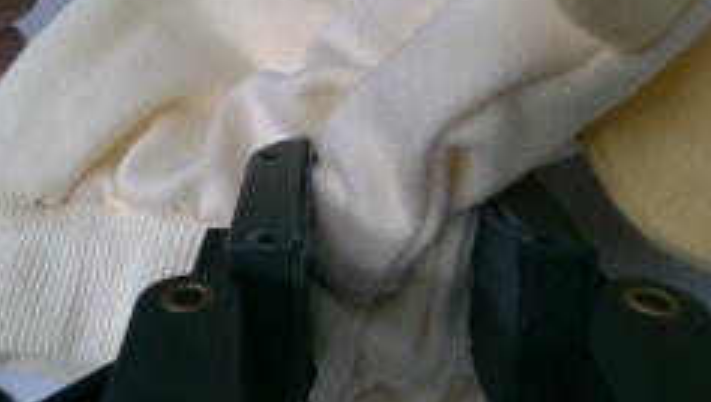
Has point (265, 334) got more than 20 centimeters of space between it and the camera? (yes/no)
No
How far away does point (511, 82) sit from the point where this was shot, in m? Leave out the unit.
0.075
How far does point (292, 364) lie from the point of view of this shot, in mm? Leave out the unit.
74
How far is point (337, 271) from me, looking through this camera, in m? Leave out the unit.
0.085
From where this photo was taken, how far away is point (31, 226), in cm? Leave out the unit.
12.3
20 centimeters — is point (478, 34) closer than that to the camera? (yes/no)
Yes
